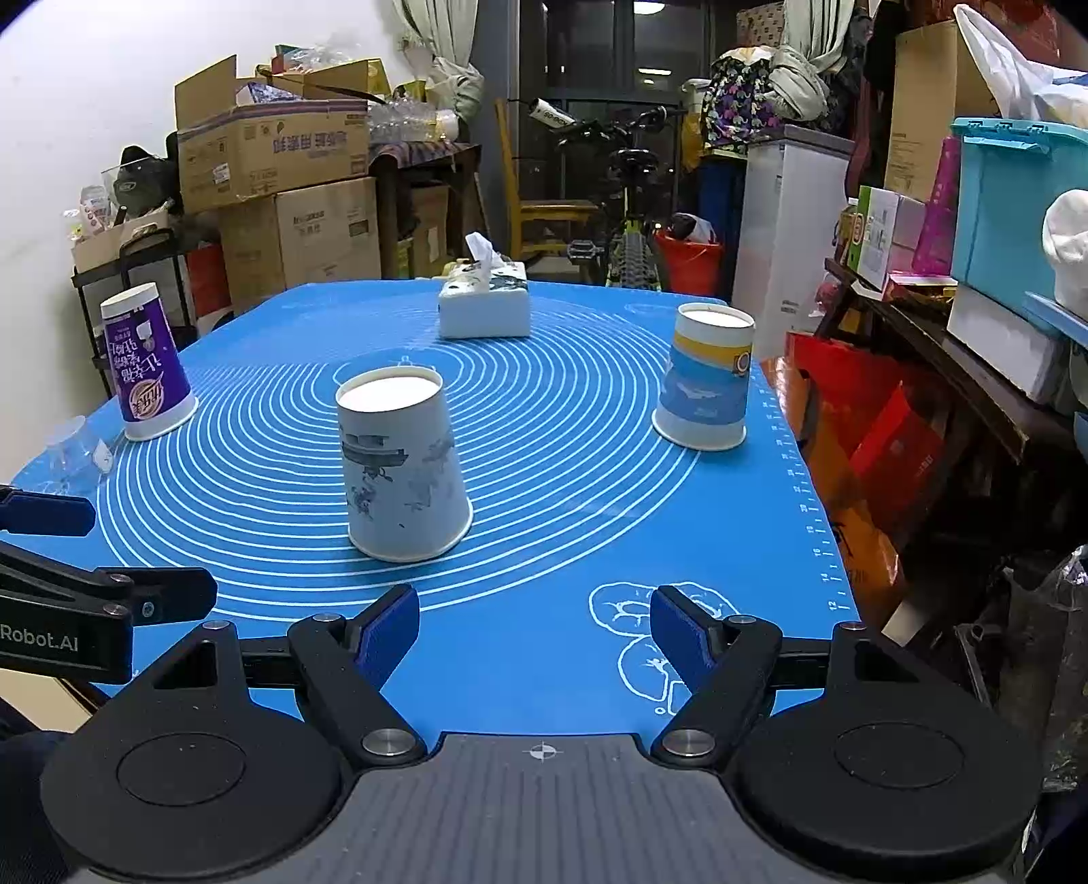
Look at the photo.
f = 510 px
Would you say the ink painting at <402, 469> is wider than 30 millimetres?
Yes
Distance from the purple cup at <143, 364> to the tissue box at <485, 306>, in millimeters?
Approximately 323 millimetres
Guess the length of the ink painting at <402, 469>. (Unit: millimeters)
Approximately 97 millimetres
